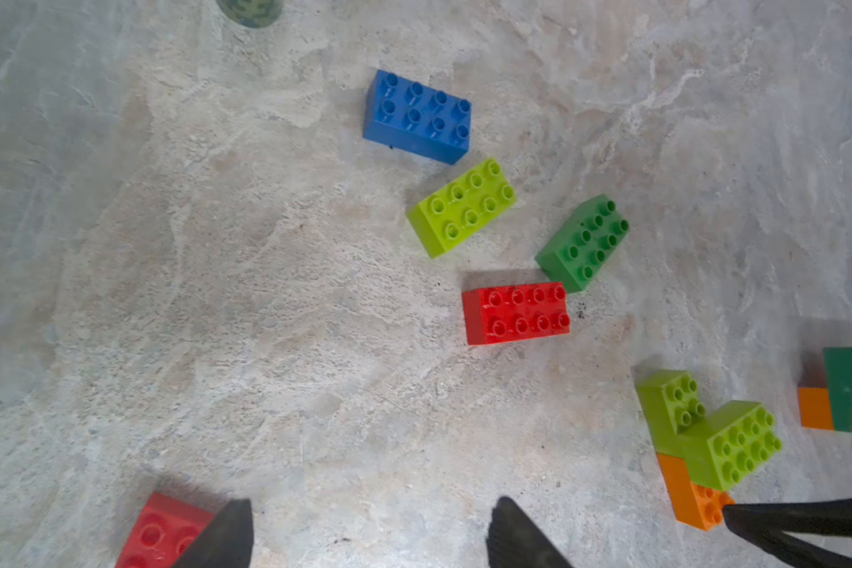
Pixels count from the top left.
Going by the picture, should the orange brick located at (x=696, y=501) be shifted left or right to make it more off-centre?
=> right
Interpolating halfway from the block located at (x=415, y=117) toward the orange brick located at (x=696, y=501), is the new point to the left or right of where you started?
=> right
From the viewpoint of someone standing in front of the camera but facing away from the lens, on which side, left or right, does the block located at (x=415, y=117) sit relative to the lime lego brick located at (x=673, y=406)?
=> left
